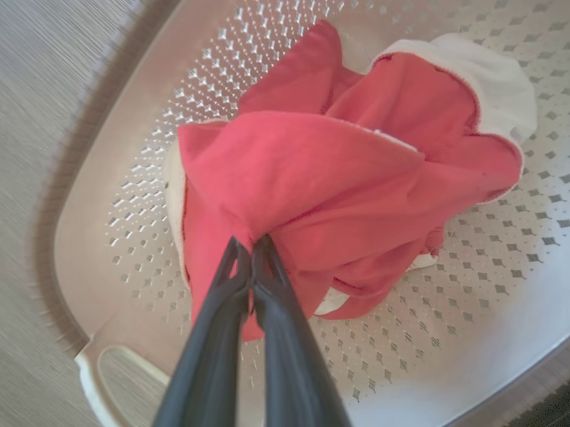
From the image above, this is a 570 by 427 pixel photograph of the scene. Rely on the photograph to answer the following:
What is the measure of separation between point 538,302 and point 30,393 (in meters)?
0.547

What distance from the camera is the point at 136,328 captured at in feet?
0.614

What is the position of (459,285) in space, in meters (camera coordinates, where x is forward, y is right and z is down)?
(0.212, 0.121, 0.050)

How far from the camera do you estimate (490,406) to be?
155 millimetres

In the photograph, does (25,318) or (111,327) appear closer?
(111,327)

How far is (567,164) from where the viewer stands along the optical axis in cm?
16.8

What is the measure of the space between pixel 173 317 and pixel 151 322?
1.7cm

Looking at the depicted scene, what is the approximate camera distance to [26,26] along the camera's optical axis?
24.0 centimetres

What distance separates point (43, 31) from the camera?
242mm

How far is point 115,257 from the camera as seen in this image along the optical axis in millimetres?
180

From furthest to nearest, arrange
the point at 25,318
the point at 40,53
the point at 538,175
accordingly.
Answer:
the point at 25,318 → the point at 40,53 → the point at 538,175

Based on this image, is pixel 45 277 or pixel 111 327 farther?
pixel 111 327

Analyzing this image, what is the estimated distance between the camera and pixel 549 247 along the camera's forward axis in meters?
0.178

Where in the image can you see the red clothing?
[333,178]

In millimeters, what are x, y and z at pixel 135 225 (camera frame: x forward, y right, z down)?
(181, -97, 8)

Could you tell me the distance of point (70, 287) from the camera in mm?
149

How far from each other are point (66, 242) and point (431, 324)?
0.231 metres

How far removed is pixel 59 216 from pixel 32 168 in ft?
0.739
